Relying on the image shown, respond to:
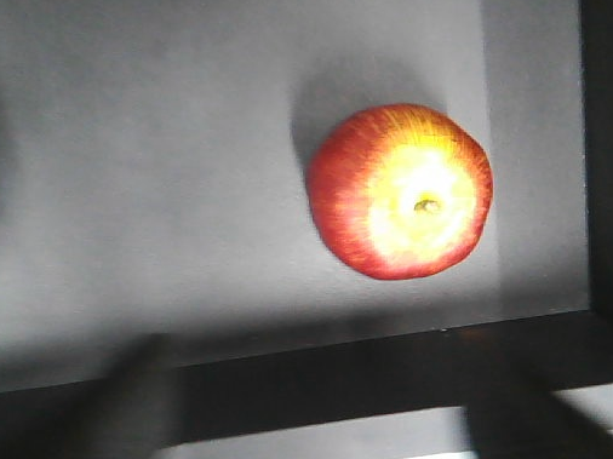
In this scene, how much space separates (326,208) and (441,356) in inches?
3.69

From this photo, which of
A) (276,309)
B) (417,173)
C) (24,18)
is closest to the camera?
(417,173)

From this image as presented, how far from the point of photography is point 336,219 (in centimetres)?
23.6

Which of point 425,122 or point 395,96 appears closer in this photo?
point 425,122

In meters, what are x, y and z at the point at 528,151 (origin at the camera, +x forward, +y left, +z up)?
(0.293, -0.107, 0.037)

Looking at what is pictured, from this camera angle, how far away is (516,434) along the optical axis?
0.09 meters

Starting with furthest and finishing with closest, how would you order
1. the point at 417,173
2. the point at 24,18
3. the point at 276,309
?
1. the point at 276,309
2. the point at 24,18
3. the point at 417,173

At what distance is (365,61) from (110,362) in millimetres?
183

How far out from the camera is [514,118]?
29.0cm

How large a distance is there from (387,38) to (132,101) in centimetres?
12.0

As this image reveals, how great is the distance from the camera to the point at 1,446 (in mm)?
86

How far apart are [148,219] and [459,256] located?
5.76 inches

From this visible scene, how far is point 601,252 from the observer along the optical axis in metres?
0.30

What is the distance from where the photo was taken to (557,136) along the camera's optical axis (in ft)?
0.96

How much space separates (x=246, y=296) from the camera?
30.6cm

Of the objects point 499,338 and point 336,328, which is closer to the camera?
point 499,338

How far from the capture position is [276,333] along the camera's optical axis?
0.31 meters

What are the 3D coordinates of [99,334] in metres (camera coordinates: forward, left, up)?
(0.306, 0.102, -0.052)

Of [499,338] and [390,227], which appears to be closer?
[390,227]

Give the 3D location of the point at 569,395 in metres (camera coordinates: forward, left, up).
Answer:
(0.232, -0.100, -0.063)

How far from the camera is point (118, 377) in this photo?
10.6 centimetres

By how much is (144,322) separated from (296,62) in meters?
0.14
